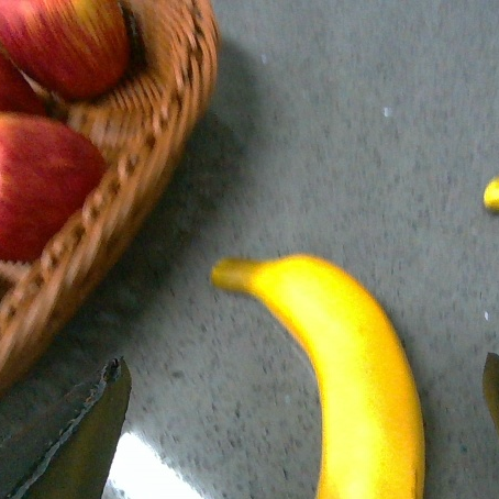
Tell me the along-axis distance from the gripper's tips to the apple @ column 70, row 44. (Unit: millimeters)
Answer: About 185 millimeters, forward only.
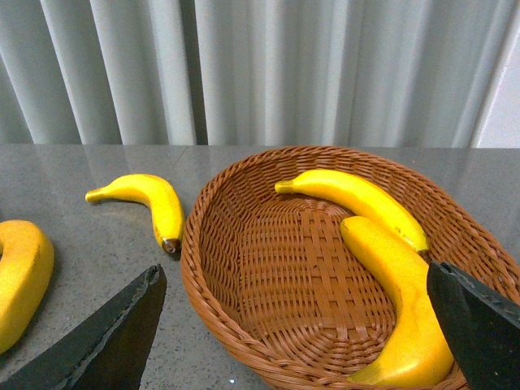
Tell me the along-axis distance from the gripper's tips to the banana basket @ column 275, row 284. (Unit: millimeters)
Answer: About 141 millimeters, forward only.
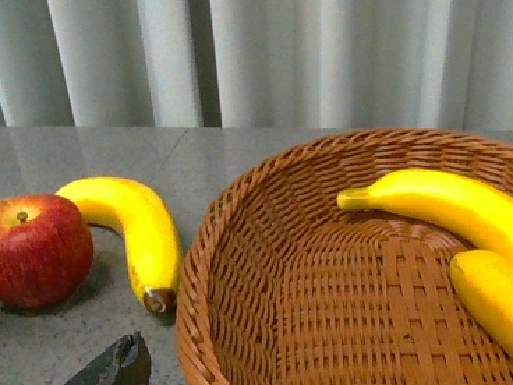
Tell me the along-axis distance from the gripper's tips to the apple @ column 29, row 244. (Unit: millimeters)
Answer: About 200 millimeters, forward only.
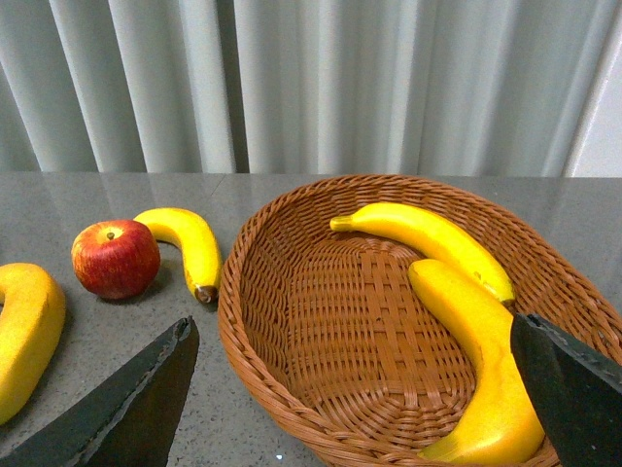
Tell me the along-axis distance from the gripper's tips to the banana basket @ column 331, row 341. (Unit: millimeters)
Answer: About 140 millimeters, forward only.
